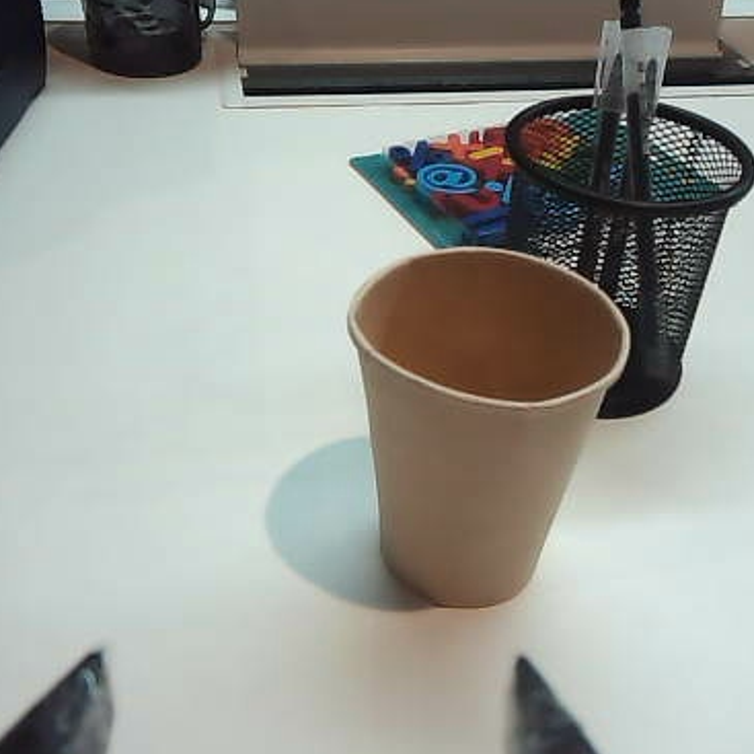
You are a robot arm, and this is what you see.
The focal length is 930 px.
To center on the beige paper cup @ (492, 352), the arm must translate right.
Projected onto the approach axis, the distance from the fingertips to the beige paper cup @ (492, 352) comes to 192 mm.
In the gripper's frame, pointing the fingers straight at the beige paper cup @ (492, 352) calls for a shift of 38 mm right and 75 mm down.
